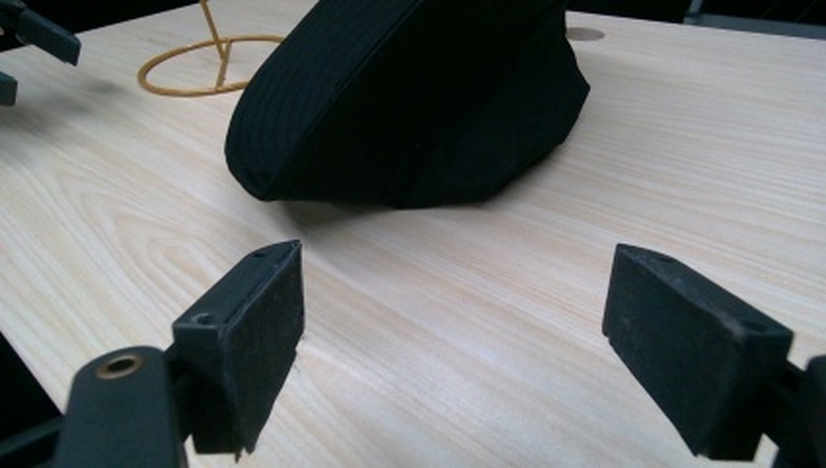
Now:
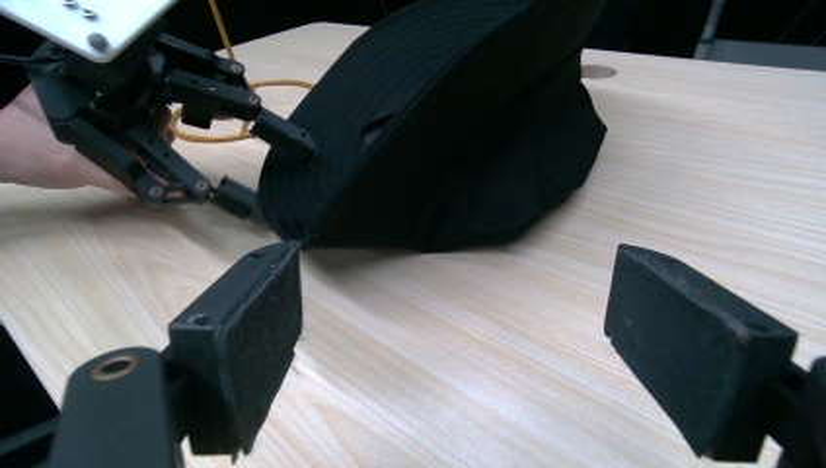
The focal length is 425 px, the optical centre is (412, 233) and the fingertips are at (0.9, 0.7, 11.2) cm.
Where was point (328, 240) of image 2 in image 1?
[296, 193]
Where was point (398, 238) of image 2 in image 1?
[372, 193]
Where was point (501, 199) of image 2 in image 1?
[484, 152]
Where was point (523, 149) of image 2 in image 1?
[506, 100]
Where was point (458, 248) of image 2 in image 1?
[436, 204]
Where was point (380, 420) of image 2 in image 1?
[369, 372]
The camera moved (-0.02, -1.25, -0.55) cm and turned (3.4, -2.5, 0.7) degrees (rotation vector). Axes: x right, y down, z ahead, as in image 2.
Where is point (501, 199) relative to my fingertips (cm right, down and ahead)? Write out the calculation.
Match in image 1: (484, 152)
Lens distortion: small
Without the rotation = (484, 152) rotated by (-3.4, 2.5, -0.7) degrees = (502, 176)
Disparity in y = 176 - 199 = -23 px
Pixels from centre = 176 - 233 = -57 px
Depth = (focal length * move down - pixels from centre * move ahead) / disparity = (425 * (-1.25) - (-57) * (-0.55)) / (-23) = (-531.25 - 31.35) / (-23) = -562.6 / (-23) = 24.5 cm
Right of the camera = (x - centre x) * depth / focal length = (501 - 412) * 24.5 / 425 = 5.1 cm
Down from the camera = (y - centre y) * depth / focal length = (199 - 233) * 24.5 / 425 = -2.0 cm
From the fingertips = (right, down, depth) - fingertips = (5.1, -2.0, 24.5) - (0.9, 0.7, 11.2) = (4.2, -2.7, 13.3) cm
Between the fingers? no
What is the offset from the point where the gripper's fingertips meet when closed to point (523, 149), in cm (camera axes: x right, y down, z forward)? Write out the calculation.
Match in image 1: (506, 100)
Lens distortion: small
Without the rotation = (506, 100) rotated by (-3.4, 2.5, -0.7) degrees = (522, 125)
Disparity in y = 125 - 149 = -24 px
Pixels from centre = 125 - 233 = -108 px
Depth = (focal length * move down - pixels from centre * move ahead) / disparity = (425 * (-1.25) - (-108) * (-0.55)) / (-24) = (-531.25 - 59.4) / (-24) = -590.65 / (-24) = 24.6 cm
Right of the camera = (x - centre x) * depth / focal length = (523 - 412) * 24.6 / 425 = 6.4 cm
Down from the camera = (y - centre y) * depth / focal length = (149 - 233) * 24.6 / 425 = -4.9 cm
From the fingertips = (right, down, depth) - fingertips = (6.4, -4.9, 24.6) - (0.9, 0.7, 11.2) = (5.5, -5.6, 13.4) cm
Between the fingers? no
